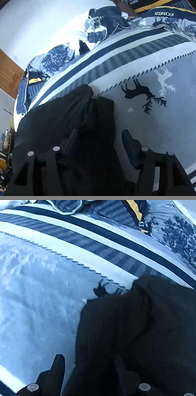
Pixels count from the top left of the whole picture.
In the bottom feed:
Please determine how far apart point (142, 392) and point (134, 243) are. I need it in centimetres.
55.2 cm.
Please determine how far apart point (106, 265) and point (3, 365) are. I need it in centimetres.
28.7 cm.
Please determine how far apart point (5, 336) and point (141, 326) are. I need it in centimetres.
15.7 cm.
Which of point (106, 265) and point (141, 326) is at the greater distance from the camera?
Point (106, 265).
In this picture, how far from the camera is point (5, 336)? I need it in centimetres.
15.4 cm.
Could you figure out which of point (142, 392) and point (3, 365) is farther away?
Point (3, 365).
